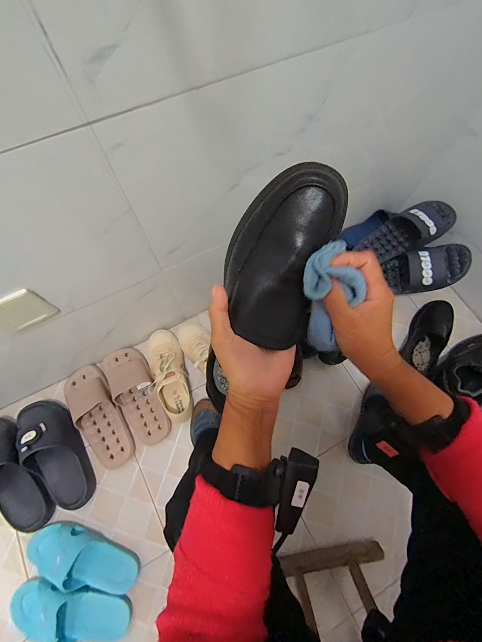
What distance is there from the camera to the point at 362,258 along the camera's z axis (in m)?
0.266

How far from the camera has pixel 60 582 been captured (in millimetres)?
608

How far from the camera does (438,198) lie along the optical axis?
0.792 meters

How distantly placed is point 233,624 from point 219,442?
0.127 m

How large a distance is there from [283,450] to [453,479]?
1.614 feet

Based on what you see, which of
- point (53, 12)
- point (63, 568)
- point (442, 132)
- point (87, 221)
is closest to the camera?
point (53, 12)

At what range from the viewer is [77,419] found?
2.351 feet

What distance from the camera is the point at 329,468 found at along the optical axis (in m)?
0.745

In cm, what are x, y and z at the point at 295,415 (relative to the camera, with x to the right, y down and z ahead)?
(14.6, 25.5, 75.8)

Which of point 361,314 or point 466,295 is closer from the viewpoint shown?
point 361,314

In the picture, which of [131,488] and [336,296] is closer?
[336,296]

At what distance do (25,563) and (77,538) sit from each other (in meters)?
0.125

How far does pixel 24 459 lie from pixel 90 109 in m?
0.727

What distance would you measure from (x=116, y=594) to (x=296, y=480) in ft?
2.288

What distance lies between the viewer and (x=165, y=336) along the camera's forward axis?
80.2cm

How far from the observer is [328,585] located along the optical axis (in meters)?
0.680

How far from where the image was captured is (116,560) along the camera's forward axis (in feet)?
2.182

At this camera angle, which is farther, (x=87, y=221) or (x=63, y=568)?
(x=87, y=221)

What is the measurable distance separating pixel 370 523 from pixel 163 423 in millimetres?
562

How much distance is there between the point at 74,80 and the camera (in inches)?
10.04

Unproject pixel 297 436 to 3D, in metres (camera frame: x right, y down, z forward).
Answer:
(0.150, 0.303, 0.742)

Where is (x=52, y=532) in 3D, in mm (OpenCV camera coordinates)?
(-440, 496, 659)

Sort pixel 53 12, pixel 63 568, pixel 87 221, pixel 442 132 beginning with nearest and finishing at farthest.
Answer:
1. pixel 53 12
2. pixel 63 568
3. pixel 442 132
4. pixel 87 221
